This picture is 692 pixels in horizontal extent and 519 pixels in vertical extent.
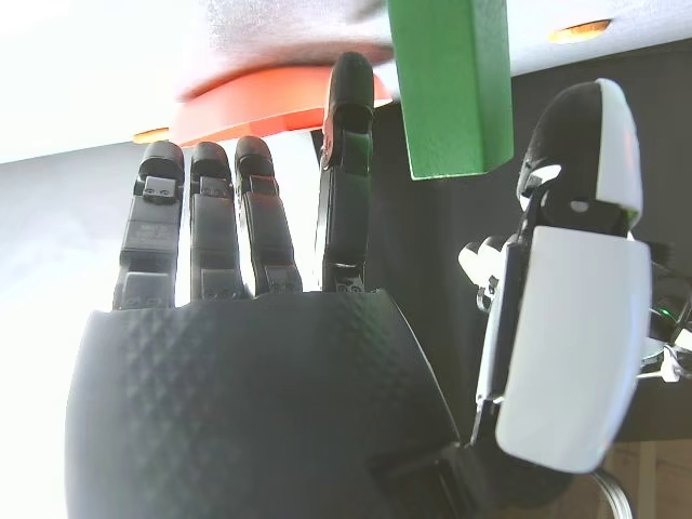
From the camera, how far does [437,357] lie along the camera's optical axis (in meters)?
0.82

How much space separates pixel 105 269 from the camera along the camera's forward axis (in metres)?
0.38

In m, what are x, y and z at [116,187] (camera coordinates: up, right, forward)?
(0.103, -0.263, 0.380)

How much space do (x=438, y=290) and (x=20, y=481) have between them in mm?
722

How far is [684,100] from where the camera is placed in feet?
1.57

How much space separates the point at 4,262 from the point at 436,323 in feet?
2.41

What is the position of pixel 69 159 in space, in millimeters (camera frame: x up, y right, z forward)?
(124, -289, 342)

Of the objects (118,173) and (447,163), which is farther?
(118,173)

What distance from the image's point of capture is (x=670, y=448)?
1.56m

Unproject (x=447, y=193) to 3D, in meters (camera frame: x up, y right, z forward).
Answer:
(0.174, 0.201, 0.699)

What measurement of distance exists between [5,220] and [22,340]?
11.7 centimetres

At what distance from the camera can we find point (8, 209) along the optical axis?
0.31 meters

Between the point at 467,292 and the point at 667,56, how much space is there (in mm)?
501

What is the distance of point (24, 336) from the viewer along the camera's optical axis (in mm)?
323

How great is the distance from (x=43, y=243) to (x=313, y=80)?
341mm

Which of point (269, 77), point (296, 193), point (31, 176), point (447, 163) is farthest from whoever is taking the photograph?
point (296, 193)

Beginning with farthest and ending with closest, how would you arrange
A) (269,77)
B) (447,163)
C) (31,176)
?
(31,176)
(269,77)
(447,163)

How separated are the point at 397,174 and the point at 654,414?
2.551ft

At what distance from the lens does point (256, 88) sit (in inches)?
6.20

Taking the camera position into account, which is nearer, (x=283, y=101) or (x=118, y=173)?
(x=283, y=101)

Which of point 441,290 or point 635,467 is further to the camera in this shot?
point 635,467

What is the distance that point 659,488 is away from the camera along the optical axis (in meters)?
1.52

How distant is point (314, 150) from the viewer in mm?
613
